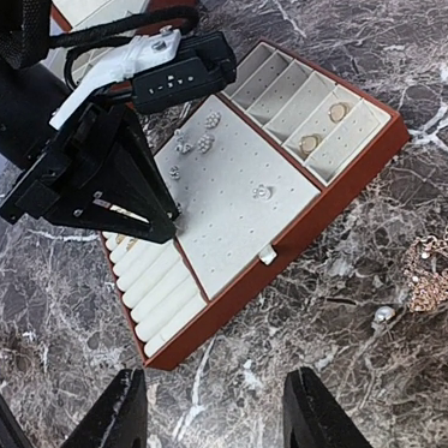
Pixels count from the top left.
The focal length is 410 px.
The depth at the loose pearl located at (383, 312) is 0.18 metres.
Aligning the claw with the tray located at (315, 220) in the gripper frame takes 0.06 metres to the right and 0.03 metres down.
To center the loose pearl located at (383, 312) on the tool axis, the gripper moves 0.08 metres to the right and 0.05 metres down.
